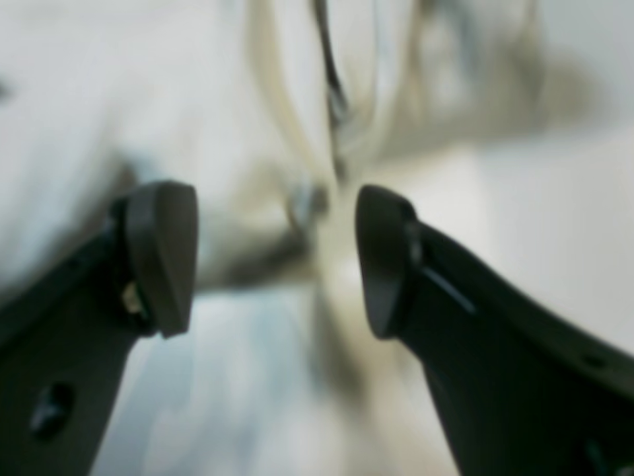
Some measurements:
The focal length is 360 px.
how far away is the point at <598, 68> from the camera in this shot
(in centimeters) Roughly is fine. 18 centimeters
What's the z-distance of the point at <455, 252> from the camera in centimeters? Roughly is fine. 8 centimeters
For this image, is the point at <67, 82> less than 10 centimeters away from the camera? No
